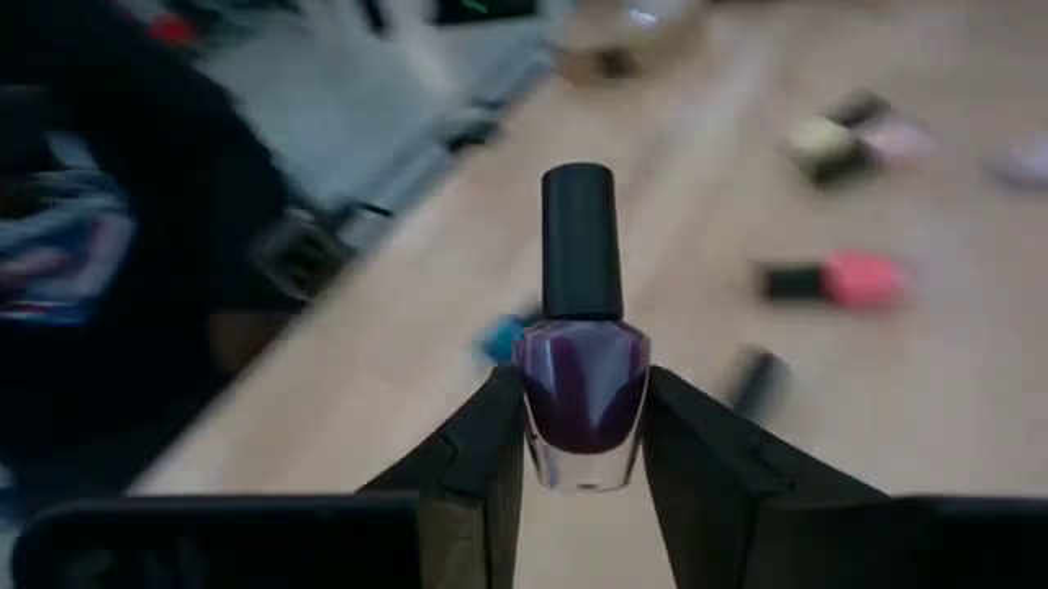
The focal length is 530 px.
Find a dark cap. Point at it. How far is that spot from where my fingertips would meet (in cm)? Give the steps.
Where the fingertips would meet: pixel (577, 388), depth ≈ 10.9 cm
Dark cap: pixel (580, 231), depth ≈ 9.7 cm
Ahead = object depth − fingertip depth = 9.7 − 10.9 = -1.2 cm
Right of the fingertips ≈ -0.1 cm
Down from the fingertips ≈ -3.1 cm
Distance = √(ahead² + right² + down²) = √((-1.2)² + (-0.1)² + (-3.1)²) = 3.3 cm
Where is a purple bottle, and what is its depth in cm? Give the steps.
Location: (580, 354)
Edges: (581, 164), (581, 490)
Size in pixels = 490 − 164 = 326 px
Real size ≈ 6.1 cm
Depth = focal length × real size ÷ size in pixels = 530 × 6.1 ÷ 326 = 9.9 cm
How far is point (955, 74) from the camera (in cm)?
33.6
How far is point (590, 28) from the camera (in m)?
0.509
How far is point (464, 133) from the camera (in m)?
0.532
